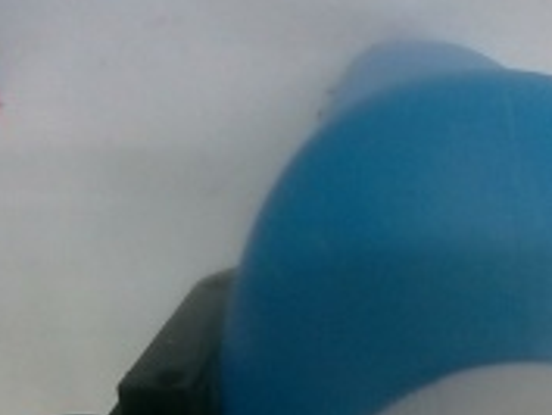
How far off is the blue bottle at 488,301 from whoever took this picture?
About 67mm
Can you tell how far the spot at 247,67 is from the camera?
About 219mm
does the camera sit more than 170mm from the spot at 79,288
Reply YES or NO.
YES
how much deeper in the frame is the spot at 85,248 than the spot at 388,322
About 170mm
Which of the spot at 17,307 and the spot at 297,326 is at the front, depth-wise?
The spot at 297,326
How far off is the spot at 113,338 from whoever took this picture?
About 246mm
